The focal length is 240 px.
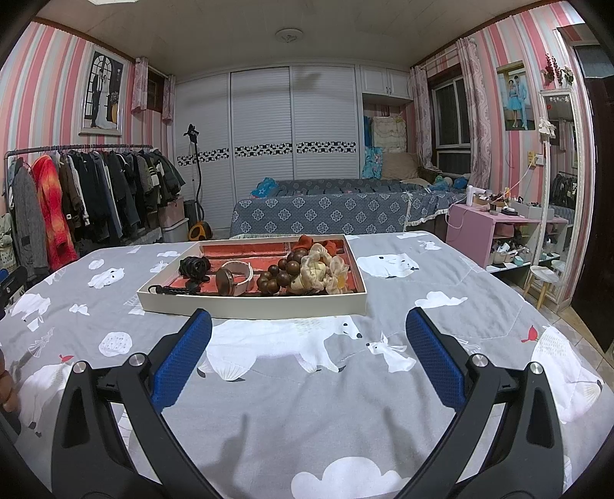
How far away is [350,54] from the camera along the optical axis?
2.67 metres

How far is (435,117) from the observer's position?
2833mm

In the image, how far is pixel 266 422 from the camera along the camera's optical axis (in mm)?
146

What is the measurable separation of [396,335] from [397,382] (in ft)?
0.23

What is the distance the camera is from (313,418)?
14.9cm

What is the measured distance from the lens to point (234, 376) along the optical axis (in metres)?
0.20

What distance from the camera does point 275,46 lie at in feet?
7.88

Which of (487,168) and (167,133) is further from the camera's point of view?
(167,133)

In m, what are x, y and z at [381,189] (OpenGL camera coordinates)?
(0.933, 0.689, -2.798)

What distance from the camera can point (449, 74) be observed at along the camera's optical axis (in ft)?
7.02

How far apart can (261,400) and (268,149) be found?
3.57 m

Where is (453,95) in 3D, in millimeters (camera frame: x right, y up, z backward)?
(2006, 2032, -2287)

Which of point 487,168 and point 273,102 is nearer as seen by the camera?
point 487,168

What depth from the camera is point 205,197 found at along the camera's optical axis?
11.391ft

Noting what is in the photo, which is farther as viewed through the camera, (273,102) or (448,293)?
(273,102)

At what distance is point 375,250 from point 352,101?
11.489ft

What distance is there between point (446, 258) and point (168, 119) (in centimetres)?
401.5
